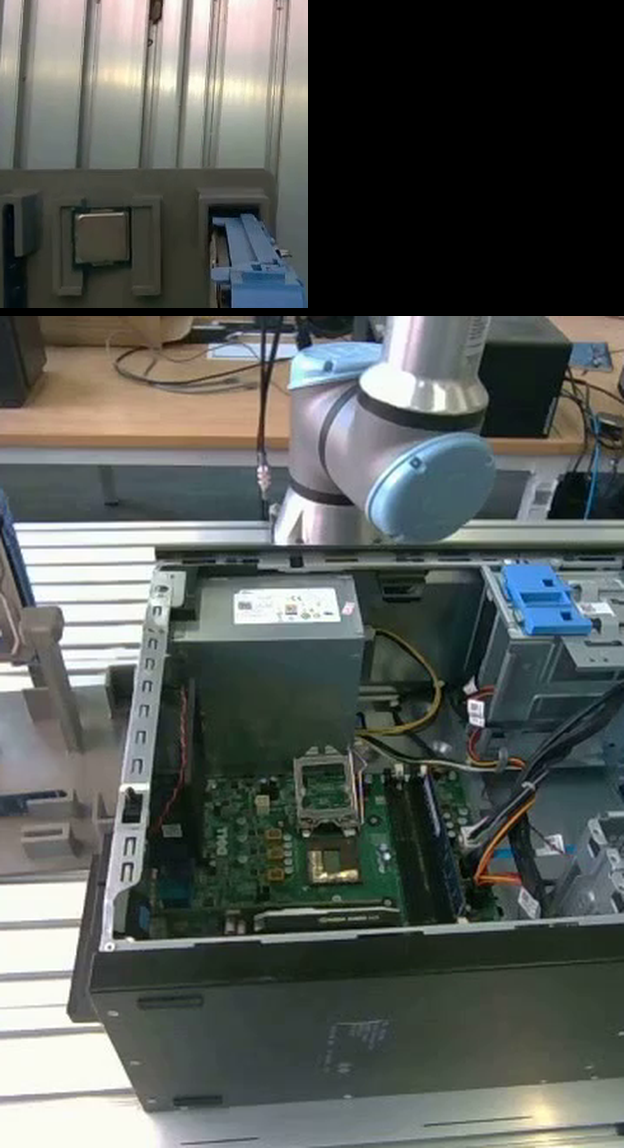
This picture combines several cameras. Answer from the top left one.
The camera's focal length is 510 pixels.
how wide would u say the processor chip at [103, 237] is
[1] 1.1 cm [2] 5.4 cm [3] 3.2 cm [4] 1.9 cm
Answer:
3
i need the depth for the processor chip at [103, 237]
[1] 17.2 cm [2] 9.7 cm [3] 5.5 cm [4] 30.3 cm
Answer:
4
